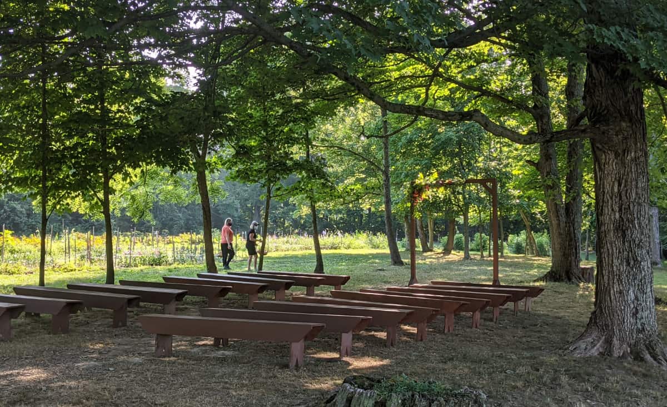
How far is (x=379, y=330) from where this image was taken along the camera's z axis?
8.16 m

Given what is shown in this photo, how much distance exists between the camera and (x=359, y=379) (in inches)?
163

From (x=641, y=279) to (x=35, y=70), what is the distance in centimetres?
721

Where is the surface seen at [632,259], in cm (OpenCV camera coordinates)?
(339, 64, 636)

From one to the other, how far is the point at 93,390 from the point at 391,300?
434cm

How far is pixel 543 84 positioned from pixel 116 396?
12.5 meters

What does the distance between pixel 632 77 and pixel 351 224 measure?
48557mm

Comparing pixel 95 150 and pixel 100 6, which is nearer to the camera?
pixel 100 6

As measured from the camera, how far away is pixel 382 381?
4059 mm

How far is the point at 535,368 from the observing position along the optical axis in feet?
19.6

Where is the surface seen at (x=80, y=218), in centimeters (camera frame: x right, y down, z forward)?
(-2371, 143, 5241)

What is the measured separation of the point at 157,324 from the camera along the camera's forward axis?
5953mm

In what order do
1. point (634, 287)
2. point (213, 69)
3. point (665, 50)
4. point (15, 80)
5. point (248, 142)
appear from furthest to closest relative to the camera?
point (248, 142)
point (15, 80)
point (213, 69)
point (634, 287)
point (665, 50)

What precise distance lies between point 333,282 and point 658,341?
5.81 metres

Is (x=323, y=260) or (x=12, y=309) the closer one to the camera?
(x=12, y=309)

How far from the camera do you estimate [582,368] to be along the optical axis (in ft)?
19.4

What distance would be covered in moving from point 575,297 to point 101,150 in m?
10.1

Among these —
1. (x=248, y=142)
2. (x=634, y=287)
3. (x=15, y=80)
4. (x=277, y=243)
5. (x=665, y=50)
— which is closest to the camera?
(x=665, y=50)

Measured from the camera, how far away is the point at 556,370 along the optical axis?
5.88 m

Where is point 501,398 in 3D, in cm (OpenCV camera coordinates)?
(146, 169, 485)

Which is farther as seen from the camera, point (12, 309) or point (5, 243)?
point (5, 243)

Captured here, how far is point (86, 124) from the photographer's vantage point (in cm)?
998

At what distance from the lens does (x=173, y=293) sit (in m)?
7.96
